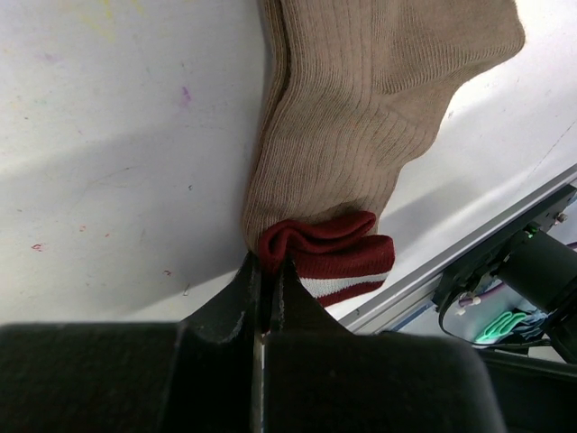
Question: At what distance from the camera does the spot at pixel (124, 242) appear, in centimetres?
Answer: around 11.1 cm

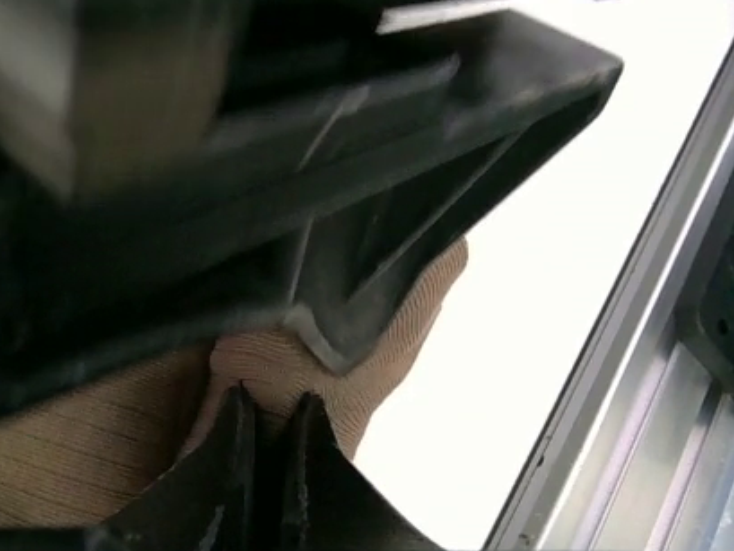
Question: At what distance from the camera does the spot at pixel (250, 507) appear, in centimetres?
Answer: around 8.4 cm

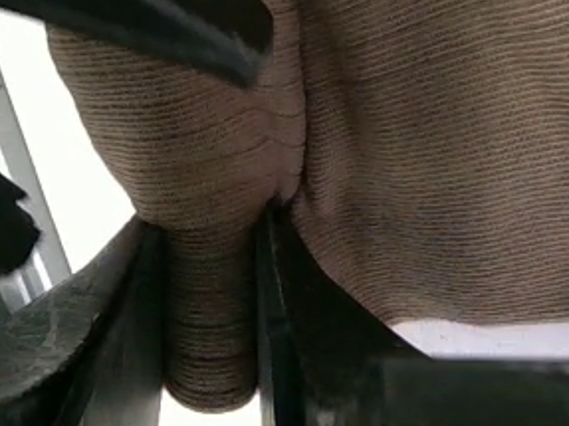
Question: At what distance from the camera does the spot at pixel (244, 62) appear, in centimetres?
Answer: around 8.7 cm

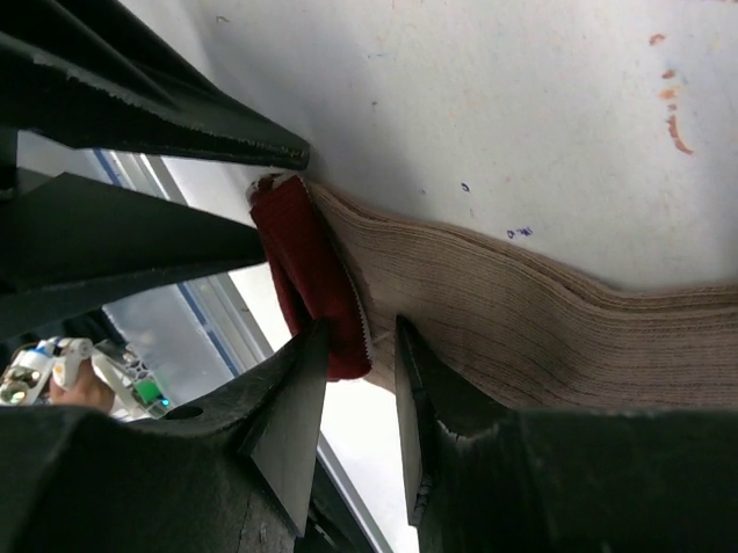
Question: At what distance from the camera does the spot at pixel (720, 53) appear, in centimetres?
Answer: around 6.2 cm

